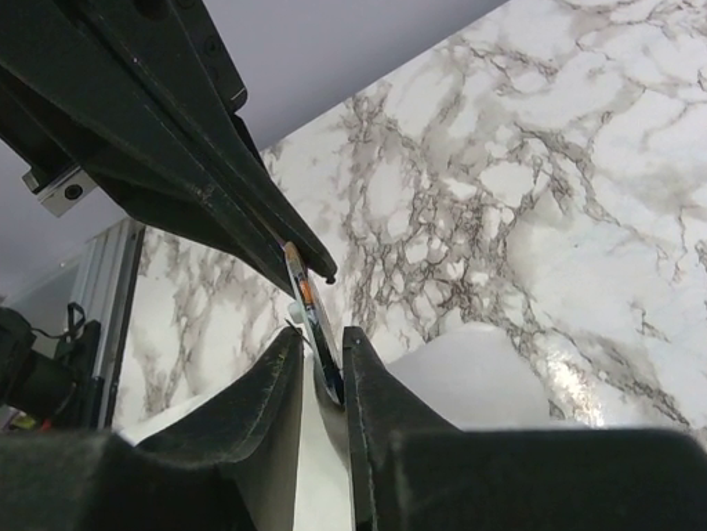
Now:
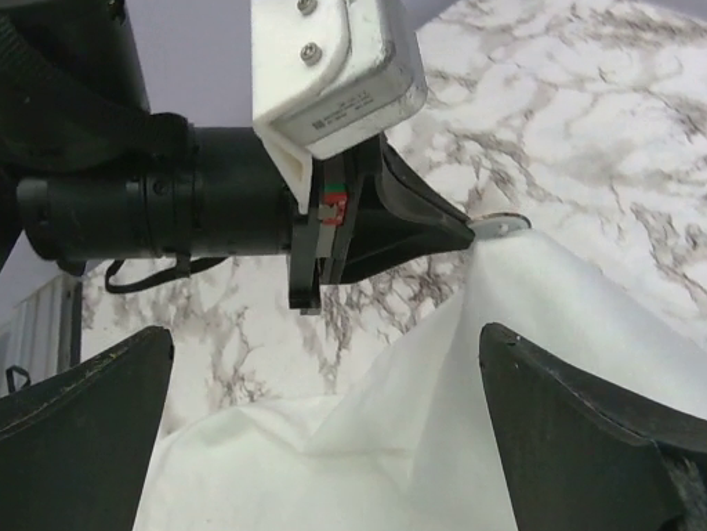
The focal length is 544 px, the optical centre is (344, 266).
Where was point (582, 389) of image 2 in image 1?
on the gripper
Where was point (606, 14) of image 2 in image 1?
out of view
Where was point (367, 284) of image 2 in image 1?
[400, 280]
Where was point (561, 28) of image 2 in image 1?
[666, 16]
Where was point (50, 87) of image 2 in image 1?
moved
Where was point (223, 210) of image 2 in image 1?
moved
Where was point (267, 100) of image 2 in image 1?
moved
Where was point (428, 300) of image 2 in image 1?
[456, 310]
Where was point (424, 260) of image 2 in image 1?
[461, 265]
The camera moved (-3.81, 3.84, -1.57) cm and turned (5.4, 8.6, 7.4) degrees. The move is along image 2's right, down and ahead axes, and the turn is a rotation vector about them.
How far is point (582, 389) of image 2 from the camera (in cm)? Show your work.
In image 1: it moves with the camera, so can't triangulate
Depth by eye ~ 9.5 cm
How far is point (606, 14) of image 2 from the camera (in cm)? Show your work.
In image 1: out of view, so can't triangulate
Depth by eye ~ 52.9 cm
